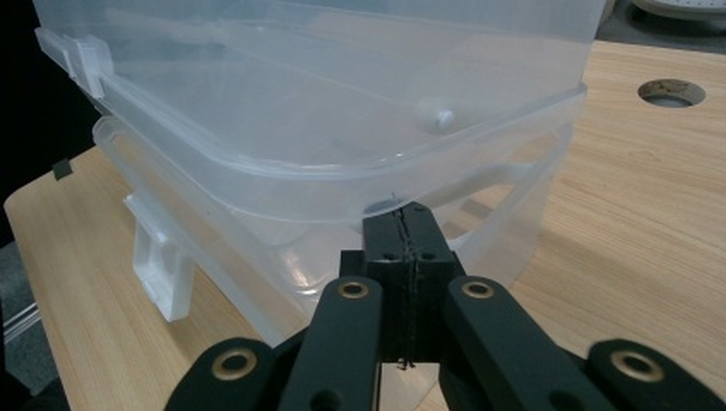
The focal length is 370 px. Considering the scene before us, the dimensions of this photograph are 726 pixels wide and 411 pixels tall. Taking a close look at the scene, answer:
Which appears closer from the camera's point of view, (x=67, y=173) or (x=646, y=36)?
(x=67, y=173)

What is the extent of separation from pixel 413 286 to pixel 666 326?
0.680 feet

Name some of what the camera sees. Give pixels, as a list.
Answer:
- lid (368,154)

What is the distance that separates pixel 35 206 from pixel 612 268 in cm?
58.2

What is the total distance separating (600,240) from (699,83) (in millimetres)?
221

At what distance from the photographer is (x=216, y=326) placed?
0.27m

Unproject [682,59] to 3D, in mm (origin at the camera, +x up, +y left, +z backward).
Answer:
(146, -320, -370)

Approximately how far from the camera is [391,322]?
0.08m

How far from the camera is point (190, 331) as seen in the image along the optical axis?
0.27 m

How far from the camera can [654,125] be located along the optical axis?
316 mm

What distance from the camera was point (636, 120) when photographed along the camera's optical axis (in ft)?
1.07

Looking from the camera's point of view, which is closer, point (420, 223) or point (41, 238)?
point (420, 223)

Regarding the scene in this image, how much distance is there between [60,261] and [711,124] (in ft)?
1.94

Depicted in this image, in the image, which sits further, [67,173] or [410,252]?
[67,173]

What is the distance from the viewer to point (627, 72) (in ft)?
1.23

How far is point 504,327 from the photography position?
6.3 centimetres

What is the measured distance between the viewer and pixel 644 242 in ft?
0.80

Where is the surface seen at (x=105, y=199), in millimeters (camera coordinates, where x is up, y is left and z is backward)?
(6, 288, -414)
